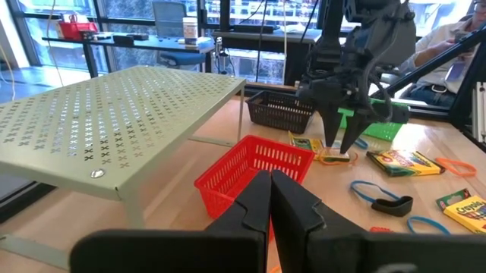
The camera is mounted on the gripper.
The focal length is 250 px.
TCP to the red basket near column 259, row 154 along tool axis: 27.5 centimetres
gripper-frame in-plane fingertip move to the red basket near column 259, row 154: right 1.2 centimetres; down 10.6 centimetres
